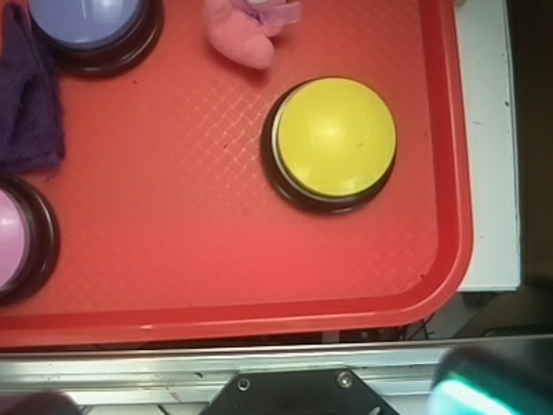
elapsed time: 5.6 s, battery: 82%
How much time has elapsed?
5.6 s
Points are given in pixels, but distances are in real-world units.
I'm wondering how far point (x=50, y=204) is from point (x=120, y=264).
6.1 cm
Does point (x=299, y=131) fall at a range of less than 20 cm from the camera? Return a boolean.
False
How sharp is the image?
It is a little soft and grainy, but the main objects are clear.
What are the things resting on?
They are on a red tray with a textured surface.
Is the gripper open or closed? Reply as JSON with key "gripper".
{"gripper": "open"}
